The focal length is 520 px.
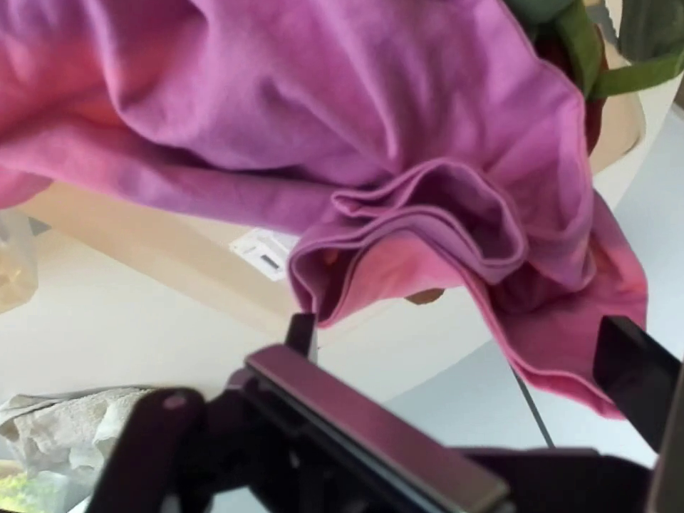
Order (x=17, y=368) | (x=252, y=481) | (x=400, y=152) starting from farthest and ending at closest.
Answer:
(x=17, y=368) → (x=400, y=152) → (x=252, y=481)

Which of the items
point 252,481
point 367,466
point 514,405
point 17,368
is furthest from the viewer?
point 514,405

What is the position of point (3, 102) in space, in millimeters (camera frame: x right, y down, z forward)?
(-105, -48, 167)

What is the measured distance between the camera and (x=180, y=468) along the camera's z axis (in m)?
0.085

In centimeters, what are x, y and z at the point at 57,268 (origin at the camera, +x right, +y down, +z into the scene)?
(-26.2, 1.2, 49.2)

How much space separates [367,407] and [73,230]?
0.241 metres

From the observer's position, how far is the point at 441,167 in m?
0.165

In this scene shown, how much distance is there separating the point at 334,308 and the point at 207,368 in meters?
0.517

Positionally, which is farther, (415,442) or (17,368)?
(17,368)

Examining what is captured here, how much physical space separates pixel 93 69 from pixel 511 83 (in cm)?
13.4

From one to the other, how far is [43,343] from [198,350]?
161mm

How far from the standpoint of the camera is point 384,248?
0.193 metres

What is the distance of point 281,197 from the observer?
19.2cm

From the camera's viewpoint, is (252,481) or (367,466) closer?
(367,466)

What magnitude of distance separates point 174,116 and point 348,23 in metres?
0.063

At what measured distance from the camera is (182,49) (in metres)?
0.169

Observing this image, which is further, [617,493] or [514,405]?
[514,405]

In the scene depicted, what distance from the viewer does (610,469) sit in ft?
0.287

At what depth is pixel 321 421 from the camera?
0.299ft

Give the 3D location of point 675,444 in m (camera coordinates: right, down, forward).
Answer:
(0.054, 0.031, 0.083)

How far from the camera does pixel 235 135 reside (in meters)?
0.173

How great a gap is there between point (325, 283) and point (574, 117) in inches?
3.96

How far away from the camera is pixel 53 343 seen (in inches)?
22.64
